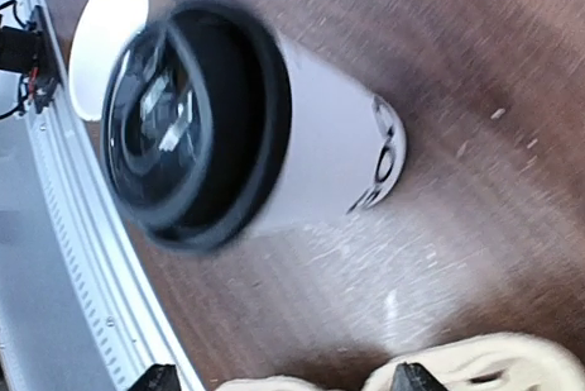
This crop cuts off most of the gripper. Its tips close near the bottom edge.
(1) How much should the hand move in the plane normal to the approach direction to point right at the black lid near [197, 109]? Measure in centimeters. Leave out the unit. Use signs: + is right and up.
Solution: -2.4, 5.3
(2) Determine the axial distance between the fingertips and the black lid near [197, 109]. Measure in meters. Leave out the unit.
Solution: 0.049
